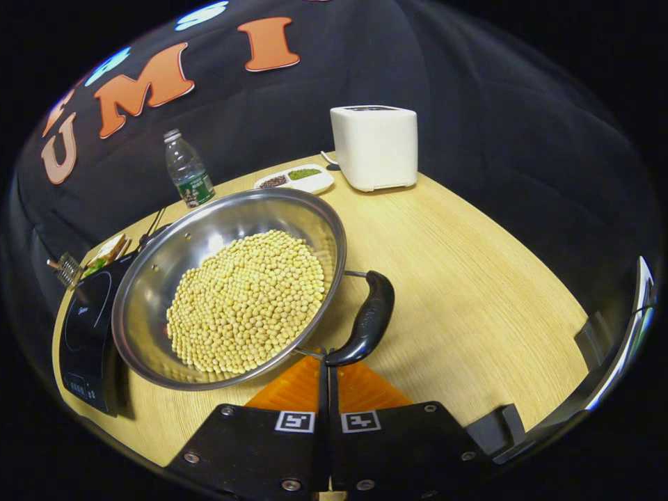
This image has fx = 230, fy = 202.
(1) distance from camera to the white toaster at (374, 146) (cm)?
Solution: 29.5 centimeters
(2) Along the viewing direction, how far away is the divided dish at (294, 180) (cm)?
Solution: 41.7 centimeters
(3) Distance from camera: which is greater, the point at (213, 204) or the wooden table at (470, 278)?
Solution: The point at (213, 204)
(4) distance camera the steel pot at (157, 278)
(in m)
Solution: 0.213 meters
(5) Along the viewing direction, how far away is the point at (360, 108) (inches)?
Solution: 12.2 inches
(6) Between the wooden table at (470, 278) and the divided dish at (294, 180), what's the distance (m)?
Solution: 0.363 meters
